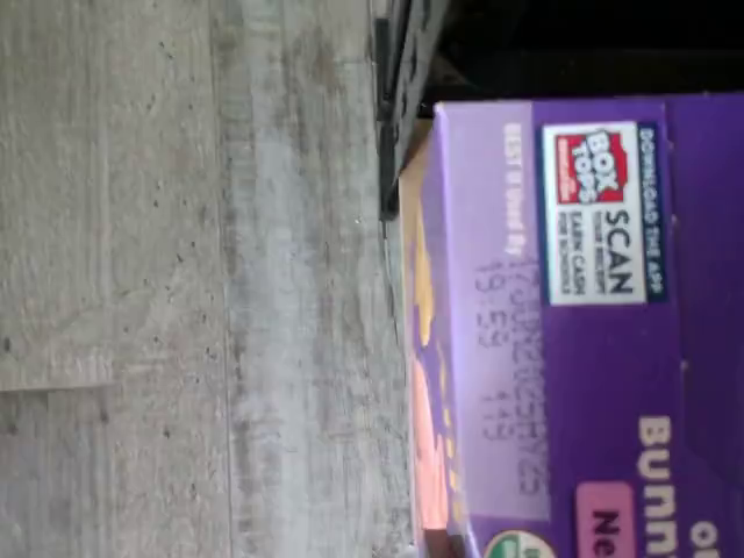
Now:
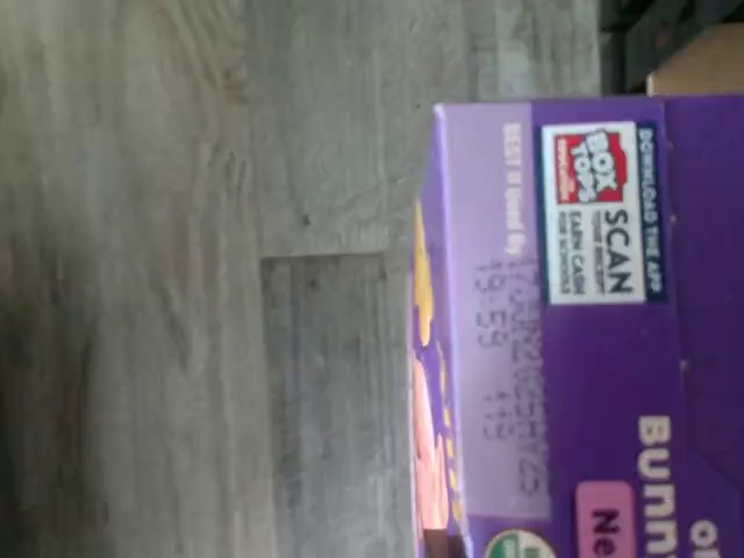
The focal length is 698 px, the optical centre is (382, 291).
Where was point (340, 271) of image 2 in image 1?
[47, 411]
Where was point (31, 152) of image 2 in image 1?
out of view
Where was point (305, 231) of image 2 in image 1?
[5, 360]
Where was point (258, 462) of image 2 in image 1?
out of view
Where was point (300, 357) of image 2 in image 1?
out of view
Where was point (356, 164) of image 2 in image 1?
[74, 274]
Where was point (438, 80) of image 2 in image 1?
[182, 173]
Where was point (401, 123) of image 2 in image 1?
[134, 224]
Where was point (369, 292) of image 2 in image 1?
[85, 438]
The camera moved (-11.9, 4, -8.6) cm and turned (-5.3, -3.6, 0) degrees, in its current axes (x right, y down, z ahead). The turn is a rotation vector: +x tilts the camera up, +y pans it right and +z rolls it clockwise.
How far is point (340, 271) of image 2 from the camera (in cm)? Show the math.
Same point in image 1: (47, 411)
Lens distortion: small
Without the rotation = (47, 411) rotated by (5.3, 3.6, 0) degrees = (103, 343)
Disparity in x = 103 - 340 = -237 px
Pixels from centre = 103 - 382 = -279 px
Depth = (focal length * move right - pixels from centre * move ahead) / disparity = (698 * (-11.9) - (-279) * (-8.6)) / (-237) = (-8306.2 - 2399.4) / (-237) = -10705.6 / (-237) = 45.2 cm
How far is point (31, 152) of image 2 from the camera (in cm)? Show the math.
Same point in image 1: out of view, so can't triangulate
Estimated depth ≈ 45.9 cm
